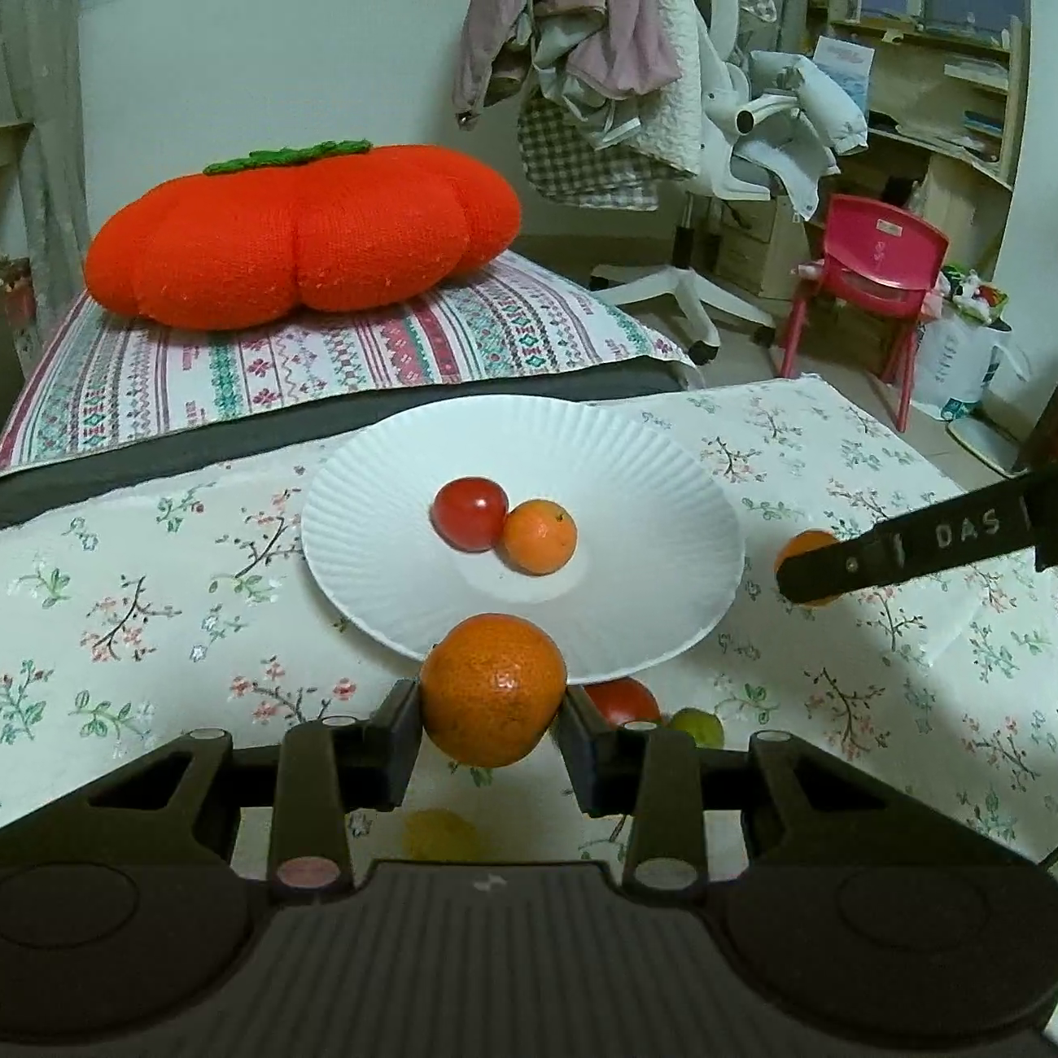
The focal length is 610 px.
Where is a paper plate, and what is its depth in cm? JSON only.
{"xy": [653, 574], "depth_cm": 28.5}
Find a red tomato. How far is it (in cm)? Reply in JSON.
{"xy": [467, 512], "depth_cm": 29.5}
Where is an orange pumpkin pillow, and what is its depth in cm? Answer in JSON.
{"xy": [327, 225], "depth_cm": 33.5}
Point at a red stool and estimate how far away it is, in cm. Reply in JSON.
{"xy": [883, 259], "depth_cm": 100.0}
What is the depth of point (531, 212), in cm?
179.3
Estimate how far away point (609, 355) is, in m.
0.441
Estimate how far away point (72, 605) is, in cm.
26.1
